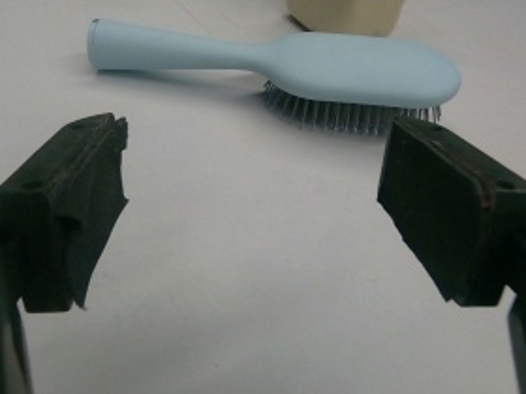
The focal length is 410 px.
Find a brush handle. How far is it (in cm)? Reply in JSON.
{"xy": [126, 47], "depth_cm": 24.4}
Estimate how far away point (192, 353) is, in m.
0.141
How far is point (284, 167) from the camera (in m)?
0.222
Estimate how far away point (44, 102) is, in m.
0.231
